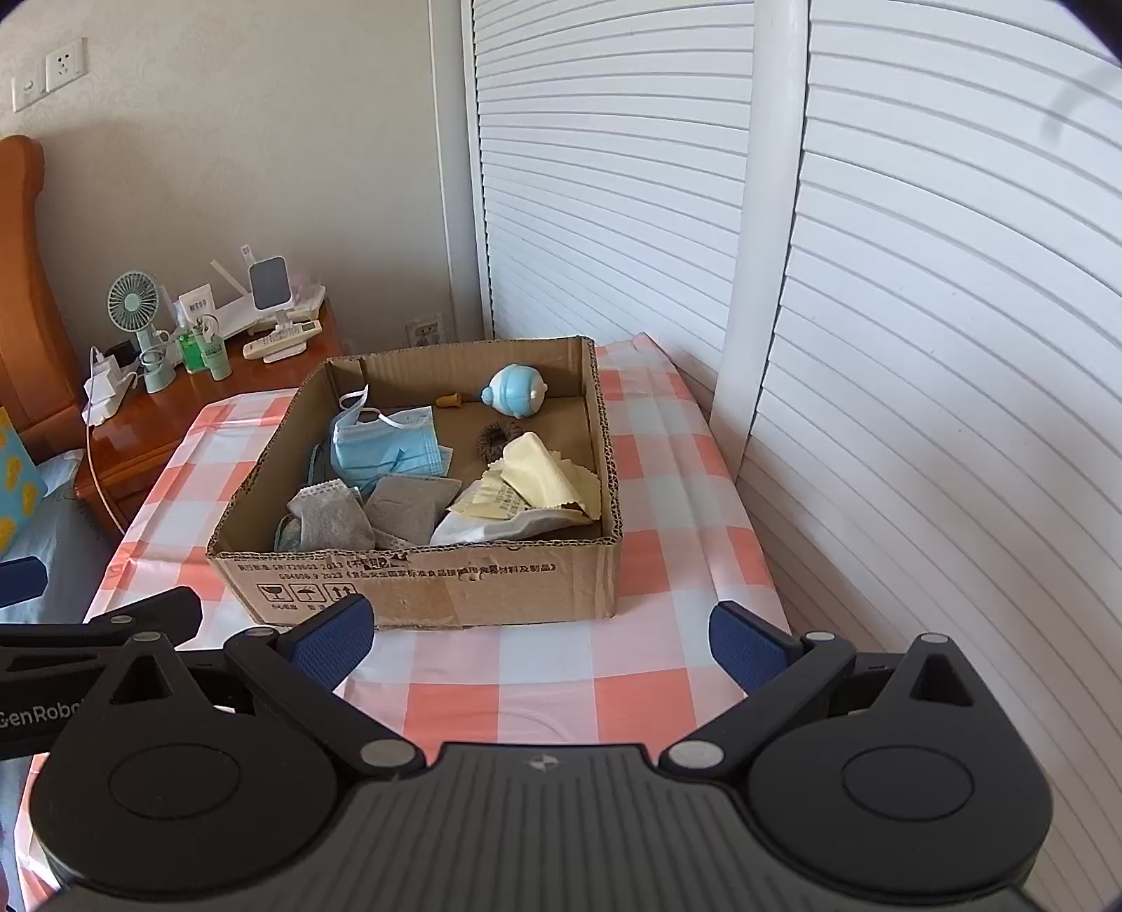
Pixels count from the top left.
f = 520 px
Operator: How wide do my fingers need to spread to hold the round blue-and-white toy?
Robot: Roughly 4.9cm
